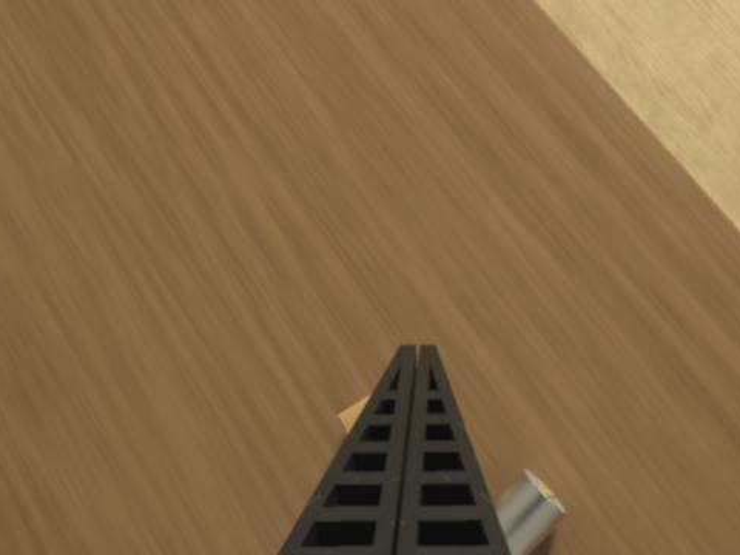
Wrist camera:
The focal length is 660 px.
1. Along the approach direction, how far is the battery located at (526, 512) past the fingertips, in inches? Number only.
2.5
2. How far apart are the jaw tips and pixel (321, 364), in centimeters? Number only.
17.7
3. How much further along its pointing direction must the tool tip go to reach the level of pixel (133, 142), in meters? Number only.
0.219
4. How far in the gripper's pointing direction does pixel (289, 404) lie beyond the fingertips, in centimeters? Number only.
12.2
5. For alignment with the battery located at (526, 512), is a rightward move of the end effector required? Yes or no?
yes
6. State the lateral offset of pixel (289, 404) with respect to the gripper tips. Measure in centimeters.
7.1 left
